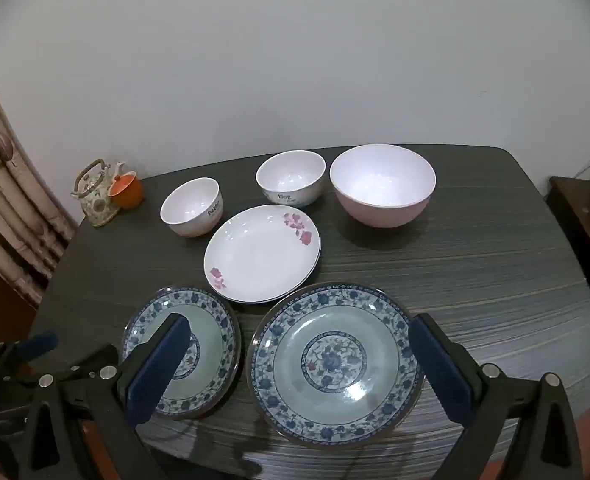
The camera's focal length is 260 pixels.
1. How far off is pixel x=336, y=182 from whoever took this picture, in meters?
Pixel x=336, y=182 sits about 0.345 meters away.
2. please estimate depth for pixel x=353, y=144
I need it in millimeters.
Roughly 513 millimeters from the viewpoint.
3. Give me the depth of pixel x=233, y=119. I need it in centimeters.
About 49.2 centimeters.
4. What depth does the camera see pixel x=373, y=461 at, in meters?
It's roughly 0.175 meters from the lens.
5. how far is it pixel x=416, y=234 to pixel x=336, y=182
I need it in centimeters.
That's roughly 13.5 centimeters.
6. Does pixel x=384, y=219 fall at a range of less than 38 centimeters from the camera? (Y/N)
Y
